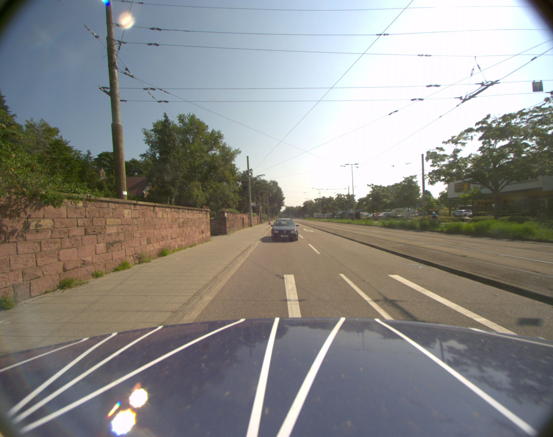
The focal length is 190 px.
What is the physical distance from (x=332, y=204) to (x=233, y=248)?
63.6 m

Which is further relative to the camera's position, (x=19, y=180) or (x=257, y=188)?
(x=257, y=188)

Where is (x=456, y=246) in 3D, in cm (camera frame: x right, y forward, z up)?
(838, 909, -120)

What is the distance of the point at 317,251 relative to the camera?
30.1 ft

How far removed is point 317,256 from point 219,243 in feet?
21.3

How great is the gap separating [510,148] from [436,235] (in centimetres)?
1592

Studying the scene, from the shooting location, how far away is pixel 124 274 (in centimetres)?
536

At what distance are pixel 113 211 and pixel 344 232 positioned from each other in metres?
17.3

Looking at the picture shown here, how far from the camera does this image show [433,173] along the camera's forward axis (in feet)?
73.4

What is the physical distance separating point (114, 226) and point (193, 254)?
3.33m

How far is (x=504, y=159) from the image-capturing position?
2024cm

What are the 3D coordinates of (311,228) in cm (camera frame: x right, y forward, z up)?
(469, 2713, -105)

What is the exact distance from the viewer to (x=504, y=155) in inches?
776

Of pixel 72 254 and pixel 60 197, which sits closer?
pixel 60 197

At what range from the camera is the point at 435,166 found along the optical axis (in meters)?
25.3

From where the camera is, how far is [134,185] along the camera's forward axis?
42.9 meters

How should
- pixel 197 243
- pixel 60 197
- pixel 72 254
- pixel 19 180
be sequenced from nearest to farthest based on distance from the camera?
pixel 19 180 < pixel 60 197 < pixel 72 254 < pixel 197 243

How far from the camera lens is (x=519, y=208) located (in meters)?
25.4

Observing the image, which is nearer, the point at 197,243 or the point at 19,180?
the point at 19,180

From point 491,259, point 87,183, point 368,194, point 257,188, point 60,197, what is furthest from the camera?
point 368,194

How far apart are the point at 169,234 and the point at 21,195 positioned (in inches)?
180

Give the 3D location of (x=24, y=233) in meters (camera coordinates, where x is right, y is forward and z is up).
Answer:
(-4.44, 3.41, -0.22)

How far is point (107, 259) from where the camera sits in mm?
5021
